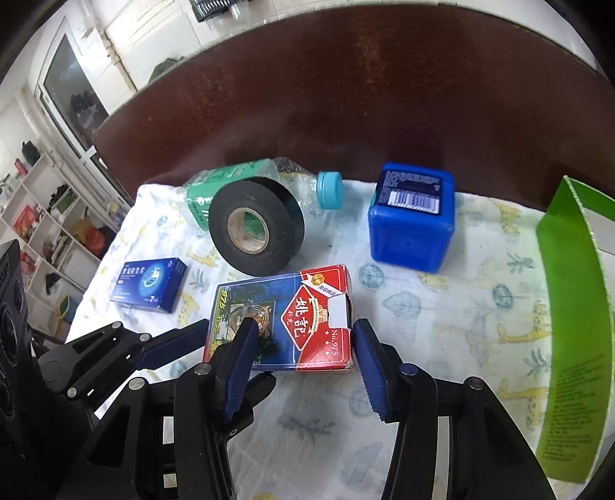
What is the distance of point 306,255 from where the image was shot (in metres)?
0.189

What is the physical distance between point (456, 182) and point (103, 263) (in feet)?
1.586

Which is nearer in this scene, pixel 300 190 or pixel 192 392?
pixel 192 392

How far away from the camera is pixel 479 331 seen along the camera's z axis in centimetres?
12.2

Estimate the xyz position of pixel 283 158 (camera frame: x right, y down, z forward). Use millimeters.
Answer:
(-19, -88, 186)

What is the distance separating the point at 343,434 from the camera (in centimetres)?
11.4

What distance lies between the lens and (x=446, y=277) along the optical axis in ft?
0.490

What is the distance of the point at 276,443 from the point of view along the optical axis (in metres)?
0.117

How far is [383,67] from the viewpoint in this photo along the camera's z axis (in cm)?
10.5

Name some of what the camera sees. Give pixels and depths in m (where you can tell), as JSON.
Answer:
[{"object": "green-labelled water bottle", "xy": [229, 178]}, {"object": "blue medicine box", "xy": [150, 282], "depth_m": 0.201}, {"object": "blue cube container", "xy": [411, 219], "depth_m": 0.121}, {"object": "open green box", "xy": [573, 327]}, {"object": "black tape roll", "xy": [256, 230], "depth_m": 0.175}]

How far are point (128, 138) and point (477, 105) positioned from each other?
0.378 metres

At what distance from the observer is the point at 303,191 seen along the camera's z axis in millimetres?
176

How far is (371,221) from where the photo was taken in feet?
0.443

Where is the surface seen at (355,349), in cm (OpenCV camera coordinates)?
(2.4, 4.3, 11.0)

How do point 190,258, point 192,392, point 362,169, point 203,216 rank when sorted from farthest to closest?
point 190,258 → point 203,216 → point 362,169 → point 192,392

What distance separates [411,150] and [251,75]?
0.133 meters

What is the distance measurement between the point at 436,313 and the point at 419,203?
7.3cm

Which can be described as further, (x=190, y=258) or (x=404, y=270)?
(x=190, y=258)
